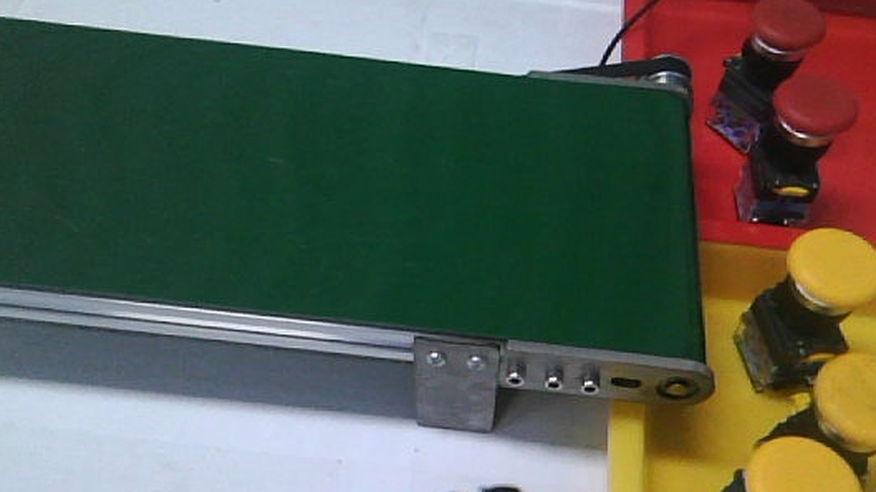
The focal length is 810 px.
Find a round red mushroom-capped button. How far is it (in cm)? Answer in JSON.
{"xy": [789, 24], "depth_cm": 40.9}
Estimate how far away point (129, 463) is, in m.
0.345
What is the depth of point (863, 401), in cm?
29.1
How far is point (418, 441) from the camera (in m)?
0.358
